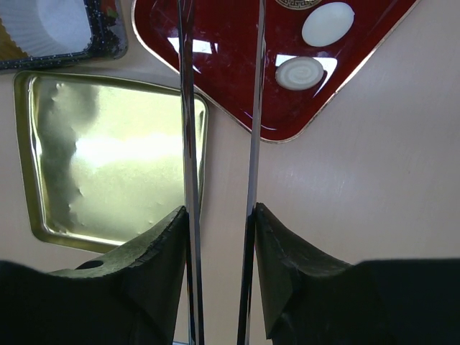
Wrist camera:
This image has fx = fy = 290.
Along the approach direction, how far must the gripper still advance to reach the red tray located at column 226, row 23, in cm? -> 15.9
